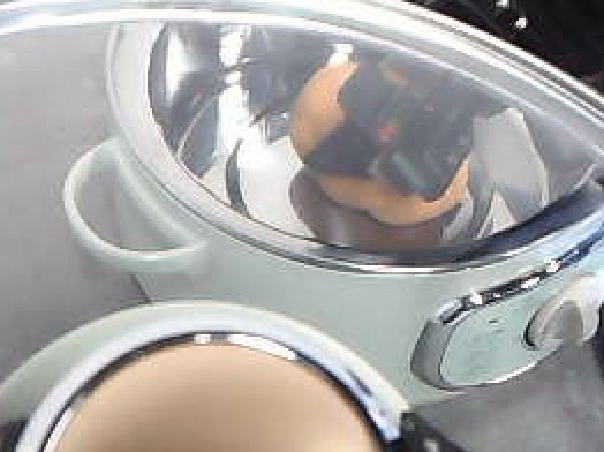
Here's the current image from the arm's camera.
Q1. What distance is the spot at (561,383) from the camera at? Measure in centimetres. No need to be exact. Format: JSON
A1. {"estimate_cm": 52}

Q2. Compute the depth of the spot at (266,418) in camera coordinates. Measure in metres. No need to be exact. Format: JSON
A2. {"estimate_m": 0.11}

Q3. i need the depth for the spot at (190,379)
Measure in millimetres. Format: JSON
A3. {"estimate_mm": 108}

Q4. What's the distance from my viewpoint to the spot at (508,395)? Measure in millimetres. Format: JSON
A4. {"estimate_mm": 517}

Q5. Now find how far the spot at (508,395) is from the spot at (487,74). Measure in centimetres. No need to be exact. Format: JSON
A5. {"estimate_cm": 35}

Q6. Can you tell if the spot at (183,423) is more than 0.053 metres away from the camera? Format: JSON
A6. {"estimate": true}

